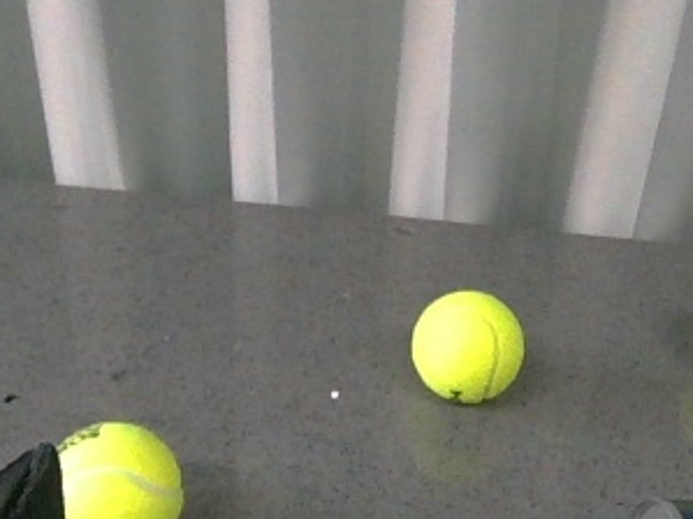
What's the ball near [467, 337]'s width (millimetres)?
Best guess: 65 mm.

